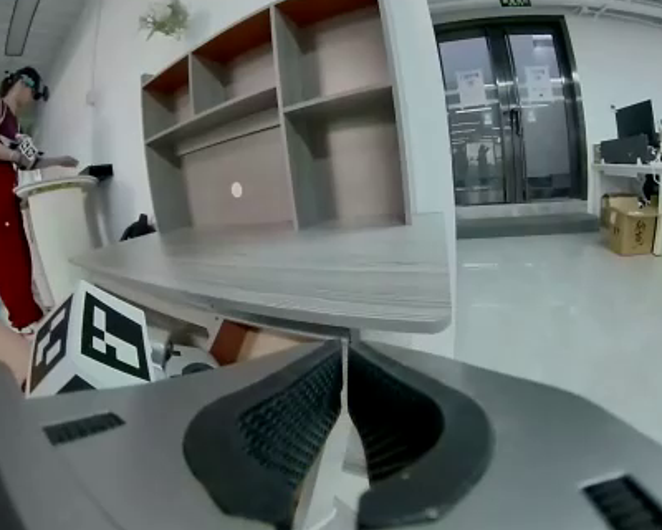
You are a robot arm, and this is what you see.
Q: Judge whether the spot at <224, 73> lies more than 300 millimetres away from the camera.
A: yes
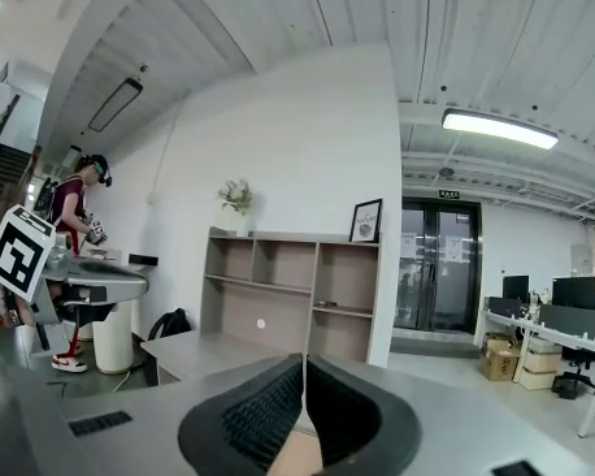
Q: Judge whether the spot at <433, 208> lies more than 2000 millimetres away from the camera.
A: yes
